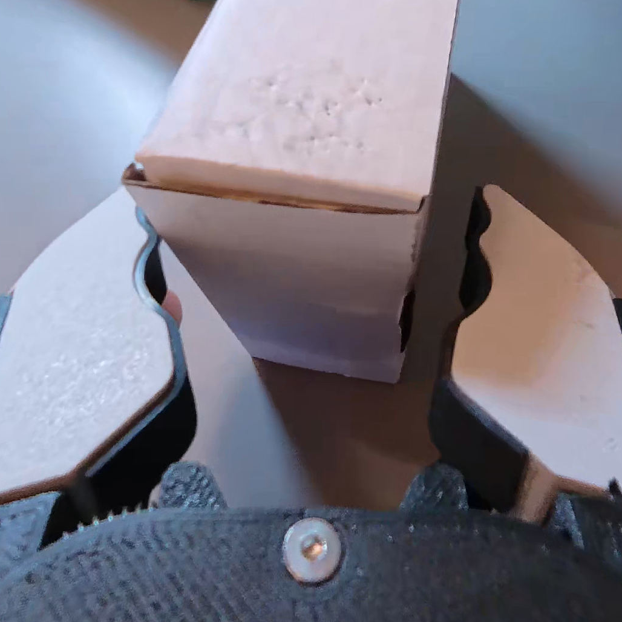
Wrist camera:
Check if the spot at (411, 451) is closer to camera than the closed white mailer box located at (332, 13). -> No
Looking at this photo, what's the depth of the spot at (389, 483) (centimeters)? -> 16
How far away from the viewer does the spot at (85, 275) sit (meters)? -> 0.09
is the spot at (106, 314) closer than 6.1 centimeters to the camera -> No
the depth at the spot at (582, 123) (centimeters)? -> 20
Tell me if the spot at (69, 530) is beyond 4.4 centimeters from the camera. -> Yes
